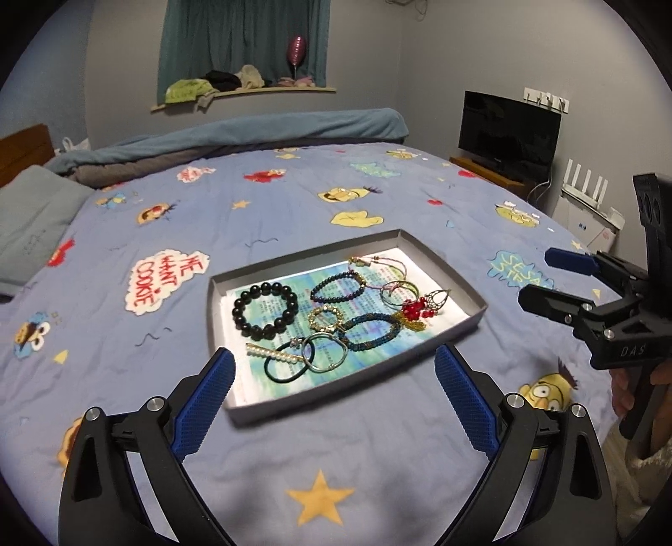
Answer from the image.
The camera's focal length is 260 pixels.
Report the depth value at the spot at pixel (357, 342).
27.3cm
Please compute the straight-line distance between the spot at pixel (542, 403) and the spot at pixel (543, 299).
17.4cm
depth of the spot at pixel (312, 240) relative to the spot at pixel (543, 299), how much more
31.0cm
